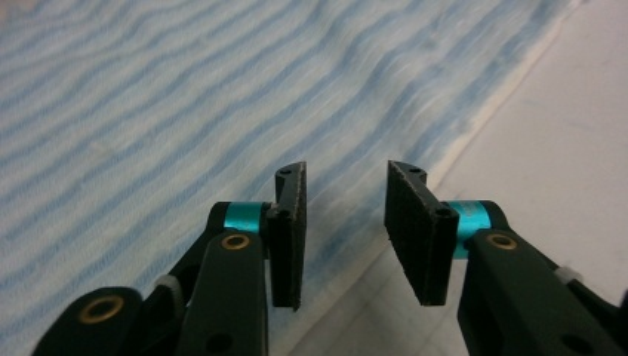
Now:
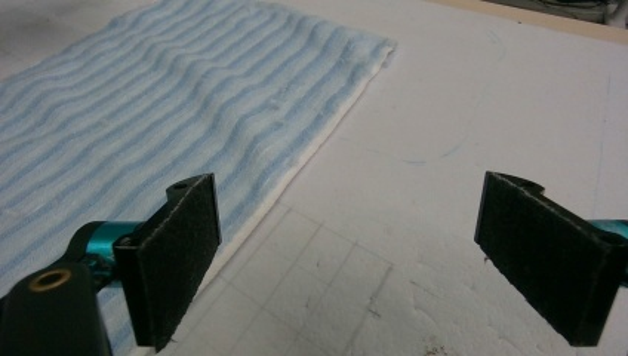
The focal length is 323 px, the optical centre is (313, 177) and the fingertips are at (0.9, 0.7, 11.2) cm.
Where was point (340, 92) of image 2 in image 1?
[525, 32]
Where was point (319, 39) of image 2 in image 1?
out of view
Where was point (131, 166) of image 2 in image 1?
[238, 104]
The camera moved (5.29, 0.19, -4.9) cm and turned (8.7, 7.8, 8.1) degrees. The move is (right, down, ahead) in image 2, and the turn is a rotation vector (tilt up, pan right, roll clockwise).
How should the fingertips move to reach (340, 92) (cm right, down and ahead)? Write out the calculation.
Same point in image 1: (525, 32)
Lens distortion: small
With the camera's turn undone = (525, 32) rotated by (-8.7, -7.8, -8.1) degrees = (441, 74)
Parallax in x = 441 - 340 = 101 px
Pixels from centre = 441 - 313 = 128 px
Depth = (focal length × move right - pixels from centre × move ahead) / parallax = (323 × 5.29 - 128 × (-4.9)) / 101 = (1708.67 - (-627.2)) / 101 = 2335.87 / 101 = 23.1 cm
Right of the camera = (x - centre x) × depth / focal length = (340 - 313) × 23.1 / 323 = 1.9 cm
Down from the camera = (y - centre y) × depth / focal length = (92 - 177) × 23.1 / 323 = -6.1 cm
From the fingertips = (right, down, depth) - fingertips = (1.9, -6.1, 23.1) - (0.9, 0.7, 11.2) = (1.0, -6.8, 11.9) cm
Would closing now pinch that exact spot? no
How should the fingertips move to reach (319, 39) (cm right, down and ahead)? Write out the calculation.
Same point in image 1: out of view, so can't triangulate
Depth ≈ 27.5 cm
Right of the camera = (x - centre x) × depth / focal length = (319 - 313) × 27.5 / 323 = 0.5 cm
Down from the camera = (y - centre y) × depth / focal length = (39 - 177) × 27.5 / 323 = -11.7 cm
From the fingertips = (right, down, depth) - fingertips = (0.5, -11.7, 27.5) - (0.9, 0.7, 11.2) = (-0.4, -12.4, 16.3) cm
Would closing now pinch that exact spot? no
